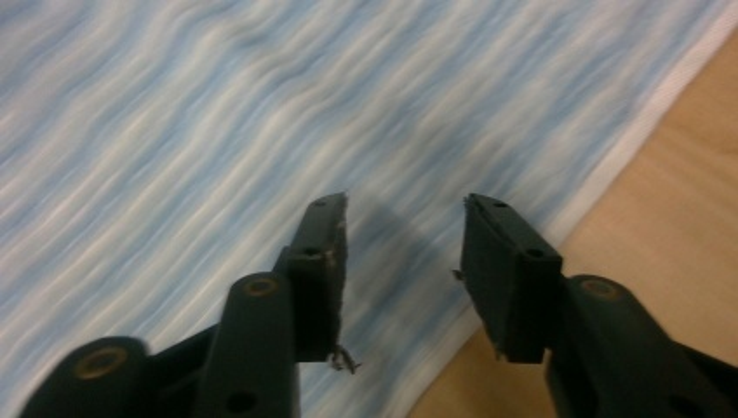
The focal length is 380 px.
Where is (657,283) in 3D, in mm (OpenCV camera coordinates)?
(94, 24, 123)

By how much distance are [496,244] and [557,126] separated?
7.4 cm

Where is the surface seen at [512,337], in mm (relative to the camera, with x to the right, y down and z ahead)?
(29, 25, 75)

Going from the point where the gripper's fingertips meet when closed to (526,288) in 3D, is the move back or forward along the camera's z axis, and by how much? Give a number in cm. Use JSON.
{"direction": "back", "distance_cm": 4.1}

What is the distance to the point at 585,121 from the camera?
5.12 inches

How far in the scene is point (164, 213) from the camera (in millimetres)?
128

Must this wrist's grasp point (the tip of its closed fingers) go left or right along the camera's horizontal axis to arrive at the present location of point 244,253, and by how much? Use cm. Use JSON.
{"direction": "left", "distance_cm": 5.0}

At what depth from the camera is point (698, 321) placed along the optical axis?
12.1cm

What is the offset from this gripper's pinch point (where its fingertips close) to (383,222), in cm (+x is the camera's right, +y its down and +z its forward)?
(-0.4, -0.2, 1.4)

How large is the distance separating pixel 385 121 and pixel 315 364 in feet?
0.275

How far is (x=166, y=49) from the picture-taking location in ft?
0.444

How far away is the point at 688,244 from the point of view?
124mm

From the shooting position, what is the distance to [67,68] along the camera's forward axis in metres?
0.135

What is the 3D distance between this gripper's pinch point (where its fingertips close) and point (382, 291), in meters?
0.024

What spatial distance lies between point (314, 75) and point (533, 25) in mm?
81

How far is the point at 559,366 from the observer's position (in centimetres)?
6.9

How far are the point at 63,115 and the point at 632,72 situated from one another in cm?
20.2

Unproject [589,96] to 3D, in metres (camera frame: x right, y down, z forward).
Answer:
(0.077, -0.039, 0.131)

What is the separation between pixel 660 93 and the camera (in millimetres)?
131

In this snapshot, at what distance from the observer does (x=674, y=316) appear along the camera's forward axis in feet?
0.397

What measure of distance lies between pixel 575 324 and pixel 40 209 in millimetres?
162

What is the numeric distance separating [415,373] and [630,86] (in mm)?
123
